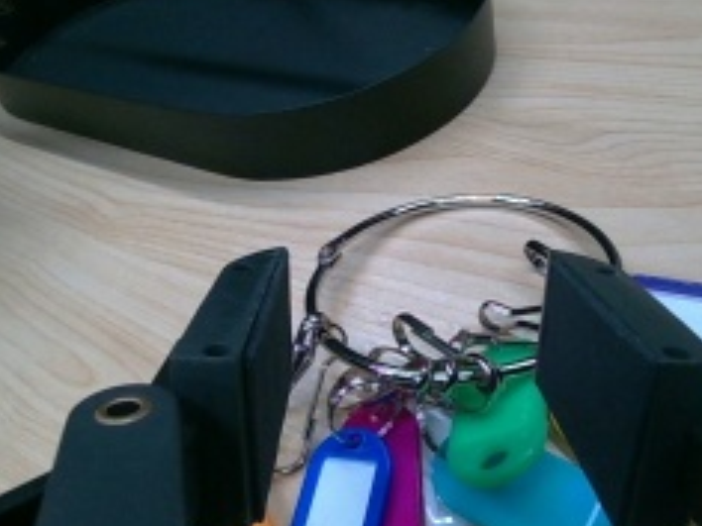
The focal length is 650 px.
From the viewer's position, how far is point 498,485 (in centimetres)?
12.5

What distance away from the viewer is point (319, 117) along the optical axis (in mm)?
225

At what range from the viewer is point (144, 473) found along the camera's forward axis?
0.197 ft

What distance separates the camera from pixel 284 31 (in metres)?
0.333

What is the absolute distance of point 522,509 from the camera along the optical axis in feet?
0.436

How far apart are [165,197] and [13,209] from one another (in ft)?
0.236

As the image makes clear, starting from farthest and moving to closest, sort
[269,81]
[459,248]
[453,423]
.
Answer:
[269,81] > [459,248] > [453,423]

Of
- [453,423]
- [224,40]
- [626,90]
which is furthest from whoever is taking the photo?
[224,40]

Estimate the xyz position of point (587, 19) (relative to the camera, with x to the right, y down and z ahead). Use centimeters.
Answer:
(10.3, -10.6, 28.1)

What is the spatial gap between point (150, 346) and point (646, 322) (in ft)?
0.522

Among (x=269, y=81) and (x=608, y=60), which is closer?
(x=608, y=60)

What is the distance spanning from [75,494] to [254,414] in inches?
0.89

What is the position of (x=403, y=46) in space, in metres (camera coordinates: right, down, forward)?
(0.024, -0.098, 0.295)

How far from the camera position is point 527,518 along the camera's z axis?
0.131 m

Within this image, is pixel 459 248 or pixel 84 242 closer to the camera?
pixel 459 248

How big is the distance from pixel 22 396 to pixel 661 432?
0.188 metres

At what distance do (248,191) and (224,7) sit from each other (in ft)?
0.576

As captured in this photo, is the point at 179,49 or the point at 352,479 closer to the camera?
the point at 352,479

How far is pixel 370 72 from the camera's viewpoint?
286mm

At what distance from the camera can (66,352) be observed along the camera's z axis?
8.20 inches

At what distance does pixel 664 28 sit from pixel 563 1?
0.169 ft

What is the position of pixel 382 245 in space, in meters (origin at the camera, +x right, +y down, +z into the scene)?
(0.010, -0.006, 0.210)

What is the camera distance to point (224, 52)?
33.3 cm
